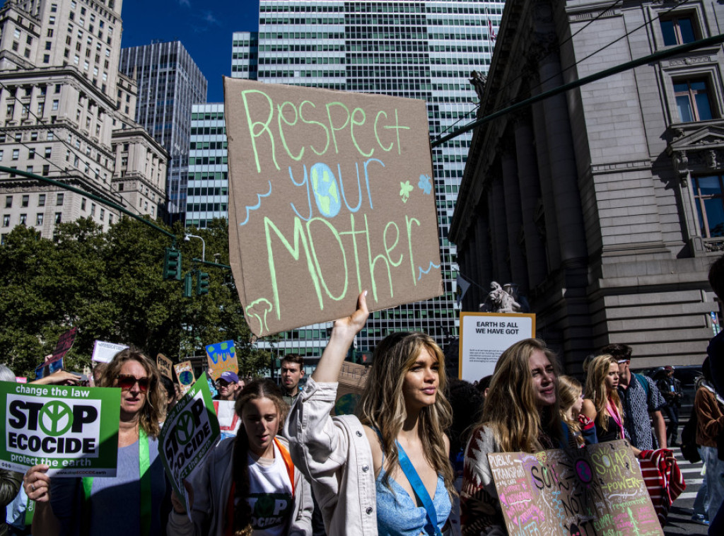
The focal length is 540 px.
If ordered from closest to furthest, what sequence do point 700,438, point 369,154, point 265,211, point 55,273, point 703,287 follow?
point 265,211 < point 369,154 < point 700,438 < point 703,287 < point 55,273

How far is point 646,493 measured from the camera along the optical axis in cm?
276

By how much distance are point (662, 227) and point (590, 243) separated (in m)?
2.78

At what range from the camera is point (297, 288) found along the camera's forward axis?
272cm

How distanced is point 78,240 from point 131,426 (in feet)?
125

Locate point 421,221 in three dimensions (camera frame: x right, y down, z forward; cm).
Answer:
(38, -29, 338)

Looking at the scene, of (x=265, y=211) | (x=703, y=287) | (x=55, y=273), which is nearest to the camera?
(x=265, y=211)

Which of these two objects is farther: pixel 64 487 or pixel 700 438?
pixel 700 438

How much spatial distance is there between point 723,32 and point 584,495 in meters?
26.2

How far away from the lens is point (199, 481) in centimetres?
310

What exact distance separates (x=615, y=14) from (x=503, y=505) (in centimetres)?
2656

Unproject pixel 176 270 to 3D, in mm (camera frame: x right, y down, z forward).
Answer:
(-5568, 74, 16172)

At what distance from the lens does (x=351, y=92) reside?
10.9ft

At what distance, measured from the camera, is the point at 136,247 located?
3491cm

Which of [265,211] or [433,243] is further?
[433,243]

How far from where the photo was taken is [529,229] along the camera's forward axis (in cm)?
3117

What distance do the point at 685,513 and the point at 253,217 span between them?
7393 millimetres

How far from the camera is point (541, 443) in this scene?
2.92 metres

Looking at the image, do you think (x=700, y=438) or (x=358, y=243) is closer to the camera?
(x=358, y=243)

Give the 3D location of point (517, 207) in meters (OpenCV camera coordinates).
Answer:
(10.56, -4.10, 36.53)

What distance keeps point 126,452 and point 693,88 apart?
2640 cm

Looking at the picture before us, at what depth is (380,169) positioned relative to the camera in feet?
11.0

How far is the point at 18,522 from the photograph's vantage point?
5492 mm
